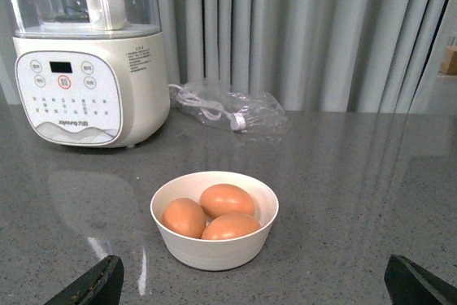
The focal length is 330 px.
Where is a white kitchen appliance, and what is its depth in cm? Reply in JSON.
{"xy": [92, 74], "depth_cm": 42.3}
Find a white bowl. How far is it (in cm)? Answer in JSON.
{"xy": [198, 253], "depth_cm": 26.7}
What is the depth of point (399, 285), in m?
0.093
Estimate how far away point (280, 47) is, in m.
0.671
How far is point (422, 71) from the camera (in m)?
0.661
